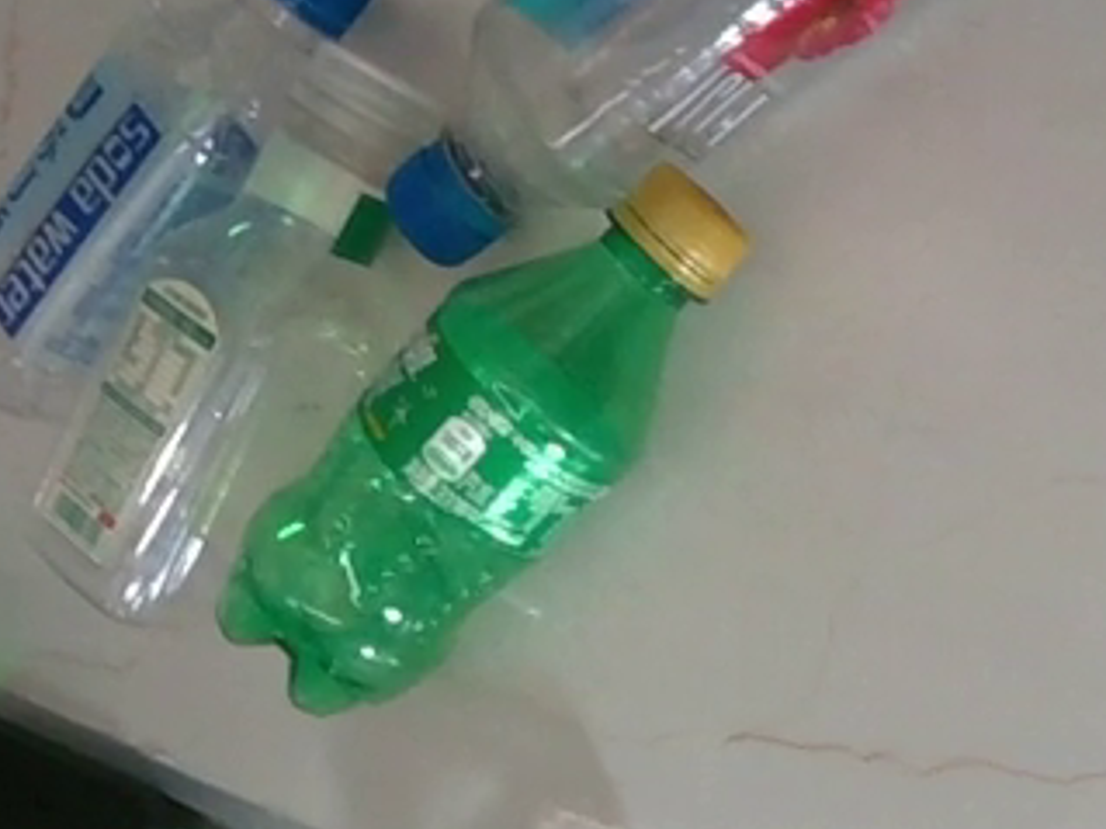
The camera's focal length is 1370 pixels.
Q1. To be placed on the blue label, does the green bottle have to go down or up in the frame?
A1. up

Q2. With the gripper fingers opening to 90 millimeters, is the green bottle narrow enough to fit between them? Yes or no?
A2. Yes.

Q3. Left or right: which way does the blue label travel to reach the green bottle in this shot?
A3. right

